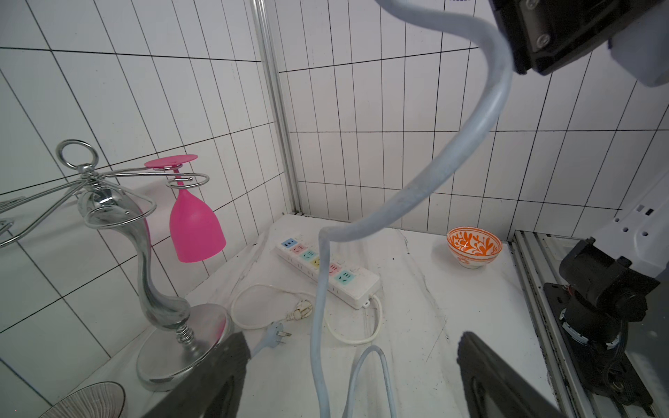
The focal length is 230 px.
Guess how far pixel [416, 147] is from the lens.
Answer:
about 0.638m
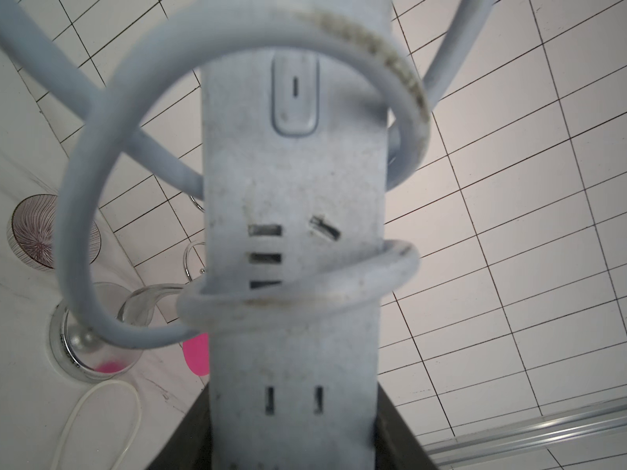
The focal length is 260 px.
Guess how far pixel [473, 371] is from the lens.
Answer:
about 0.511m
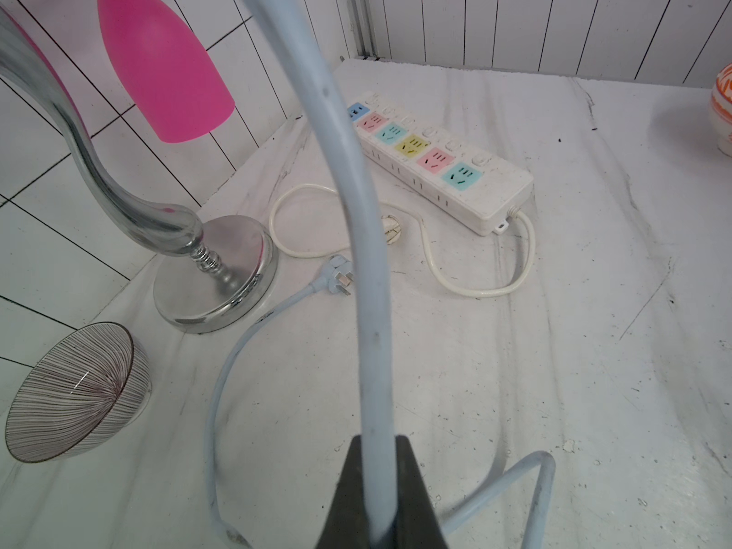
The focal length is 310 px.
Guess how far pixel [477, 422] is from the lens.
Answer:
about 0.243m
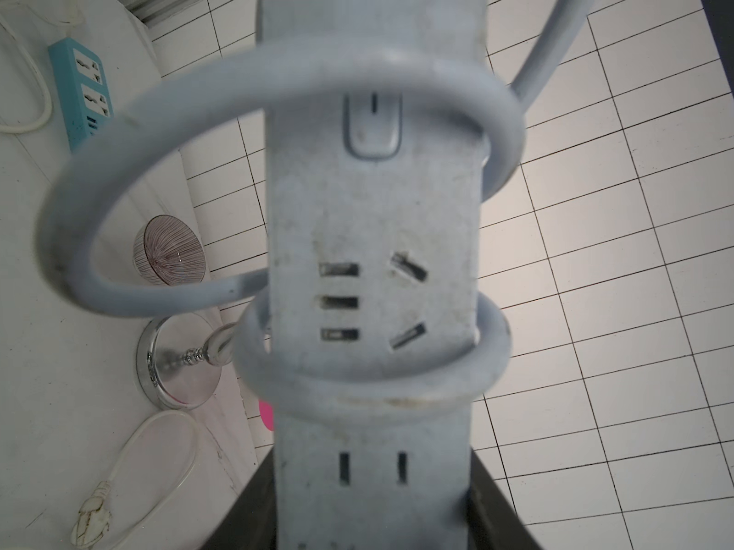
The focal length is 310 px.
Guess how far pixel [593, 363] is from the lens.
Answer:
about 0.493m
